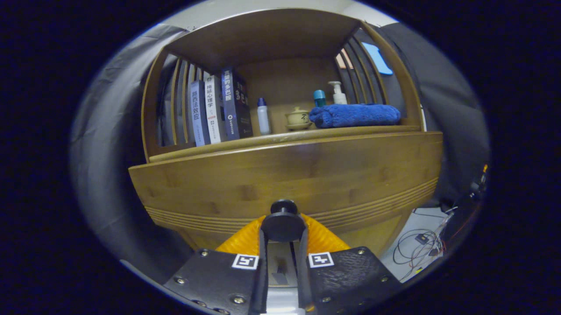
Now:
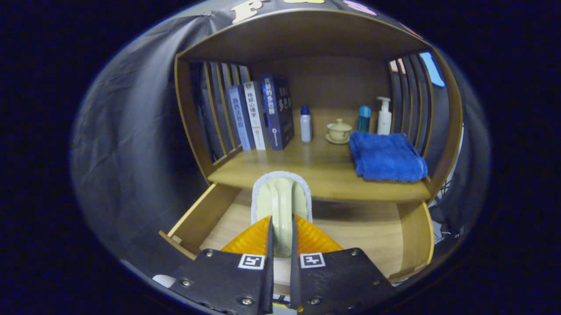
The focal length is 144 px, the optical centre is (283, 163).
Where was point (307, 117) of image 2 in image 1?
[263, 108]
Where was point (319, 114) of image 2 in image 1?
[276, 110]
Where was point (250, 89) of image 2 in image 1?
[210, 81]
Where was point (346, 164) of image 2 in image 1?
[312, 130]
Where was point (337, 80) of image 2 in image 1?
[290, 78]
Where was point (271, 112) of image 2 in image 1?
[228, 98]
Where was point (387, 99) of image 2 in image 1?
[338, 83]
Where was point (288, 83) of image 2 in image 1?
[245, 84]
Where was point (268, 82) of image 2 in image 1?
[227, 73]
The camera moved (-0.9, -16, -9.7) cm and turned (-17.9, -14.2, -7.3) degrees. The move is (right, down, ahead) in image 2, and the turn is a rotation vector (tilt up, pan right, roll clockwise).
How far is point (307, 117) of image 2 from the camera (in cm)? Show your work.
Same point in image 1: (263, 108)
Lens distortion: too large to triangulate
Depth by eye ≈ 44.4 cm
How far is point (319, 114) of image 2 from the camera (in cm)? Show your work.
Same point in image 1: (276, 110)
Lens distortion: too large to triangulate
Depth by eye ≈ 51.0 cm
